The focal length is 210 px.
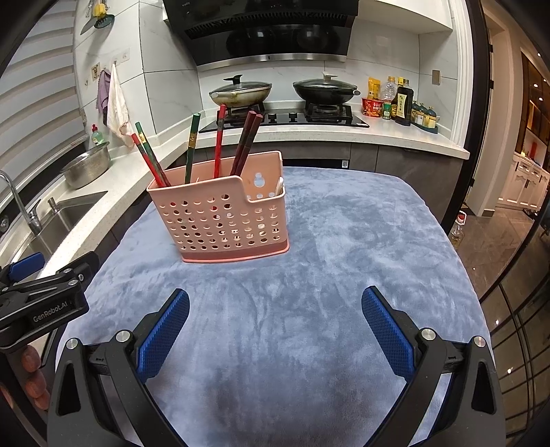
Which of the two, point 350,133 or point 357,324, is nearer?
point 357,324

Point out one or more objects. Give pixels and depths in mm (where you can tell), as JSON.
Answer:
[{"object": "range hood", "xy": [261, 27]}, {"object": "pink holder", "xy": [223, 219], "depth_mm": 280}, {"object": "sauce bottles", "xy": [402, 101], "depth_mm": 824}]

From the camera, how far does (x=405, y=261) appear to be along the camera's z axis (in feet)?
0.936

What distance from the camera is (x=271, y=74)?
103.5 centimetres

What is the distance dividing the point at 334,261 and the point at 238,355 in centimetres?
18.8

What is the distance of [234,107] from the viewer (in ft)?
2.951

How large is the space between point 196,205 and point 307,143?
63.7cm

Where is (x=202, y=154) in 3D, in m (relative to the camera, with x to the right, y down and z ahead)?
(-0.309, -0.322, 0.821)

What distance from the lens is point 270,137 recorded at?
75.9cm

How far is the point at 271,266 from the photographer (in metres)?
0.310

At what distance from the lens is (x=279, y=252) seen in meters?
0.331

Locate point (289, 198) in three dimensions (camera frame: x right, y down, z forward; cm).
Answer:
(2.9, -6.8, 44.8)

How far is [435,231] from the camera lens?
13.13 inches

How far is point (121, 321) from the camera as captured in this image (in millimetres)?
239

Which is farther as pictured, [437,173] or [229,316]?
[437,173]

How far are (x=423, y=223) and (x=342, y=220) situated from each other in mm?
174

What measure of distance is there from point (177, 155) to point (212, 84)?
2.404ft

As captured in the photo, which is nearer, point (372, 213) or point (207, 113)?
point (372, 213)
